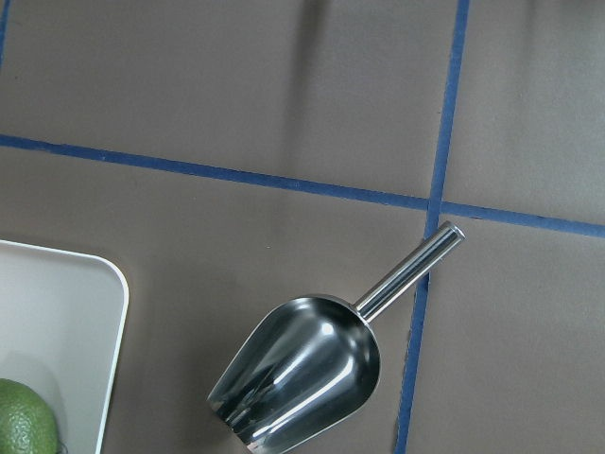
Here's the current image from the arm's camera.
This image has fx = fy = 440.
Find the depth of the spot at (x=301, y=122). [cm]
about 38.0 centimetres
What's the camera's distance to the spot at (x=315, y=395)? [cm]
about 33.8 centimetres
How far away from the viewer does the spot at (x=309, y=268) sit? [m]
about 0.372 metres
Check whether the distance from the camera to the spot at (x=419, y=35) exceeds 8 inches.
yes
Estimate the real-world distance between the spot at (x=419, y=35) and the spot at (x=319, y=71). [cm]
about 9.2 centimetres
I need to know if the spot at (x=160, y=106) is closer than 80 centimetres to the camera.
yes
